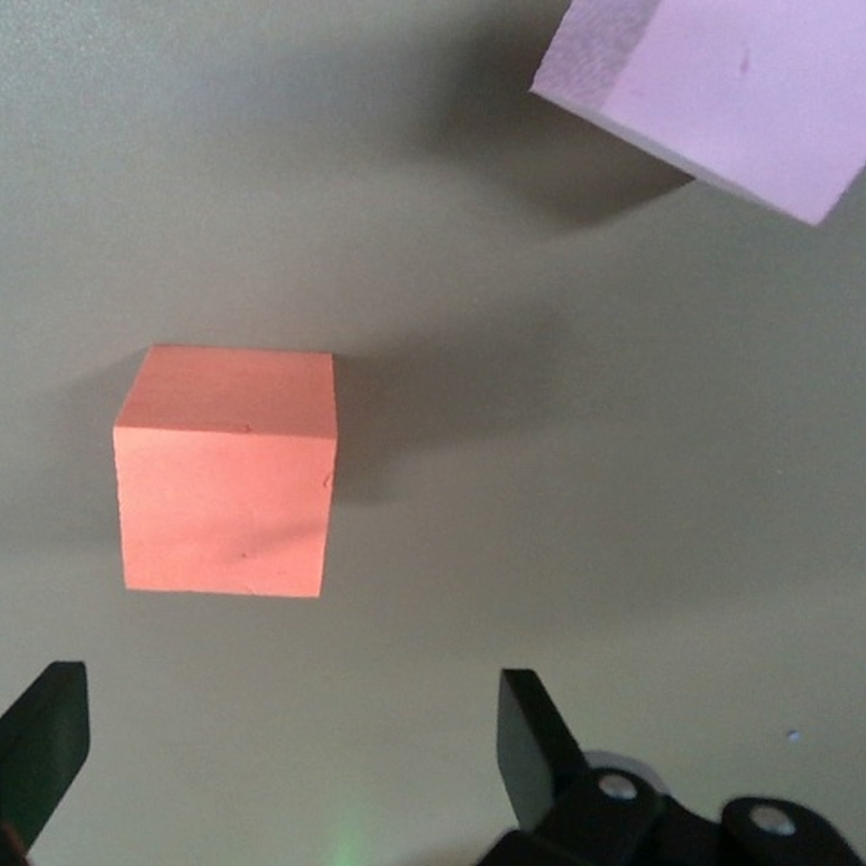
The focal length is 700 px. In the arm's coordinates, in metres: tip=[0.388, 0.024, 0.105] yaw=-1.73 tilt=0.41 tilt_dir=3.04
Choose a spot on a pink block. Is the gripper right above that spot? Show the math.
Pink block: at (226, 432)
Spot straight below the gripper: (297, 556)
Offset right in the image ≈ -0.017 m
Offset up in the image ≈ 0.043 m
Image right, in the arm's axes = (cos(yaw), sin(yaw)) = (cos(-1.73), sin(-1.73)) = (-0.159, -0.987)
Image up, in the arm's axes = (-sin(yaw), cos(yaw)) = (0.987, -0.159)
Move = offset right * image right + offset up * image up = -0.017 * (-0.159, -0.987) + 0.043 * (0.987, -0.159) = (0.045, 0.010) m
New position = tip + move = (0.388, 0.024) + (0.045, 0.010) = (0.433, 0.034) m
Distance to move = sqrt(0.045^2 + 0.010^2) = 0.046 m
Lined up (within 0.02 m)? 0.046 >= 0.02, so no
